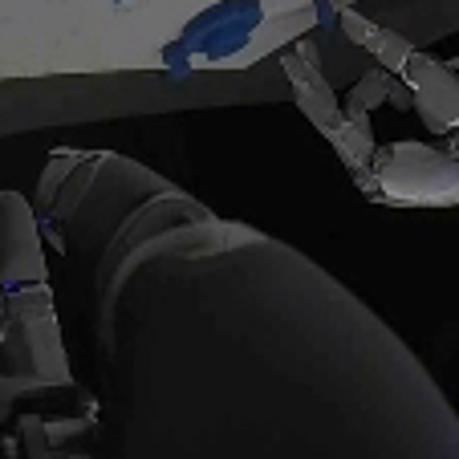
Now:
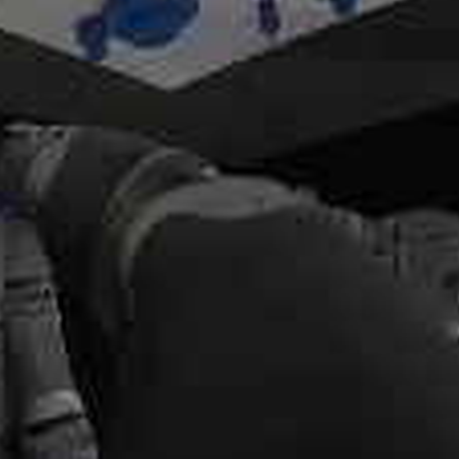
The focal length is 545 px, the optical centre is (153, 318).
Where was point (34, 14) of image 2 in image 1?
[124, 55]
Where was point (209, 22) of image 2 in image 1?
[273, 21]
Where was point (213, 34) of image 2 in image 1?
[277, 26]
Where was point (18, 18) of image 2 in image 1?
[113, 62]
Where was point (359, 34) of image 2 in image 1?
out of view
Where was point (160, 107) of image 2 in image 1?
[239, 82]
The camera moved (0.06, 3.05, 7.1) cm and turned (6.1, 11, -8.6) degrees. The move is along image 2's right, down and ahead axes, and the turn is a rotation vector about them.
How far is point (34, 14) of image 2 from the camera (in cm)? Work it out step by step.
In image 1: (124, 55)
Lens distortion: too large to triangulate
Depth by eye ≈ 30.4 cm
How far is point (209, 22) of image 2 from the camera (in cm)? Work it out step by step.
In image 1: (273, 21)
Lens distortion: too large to triangulate
Depth by eye ≈ 36.0 cm
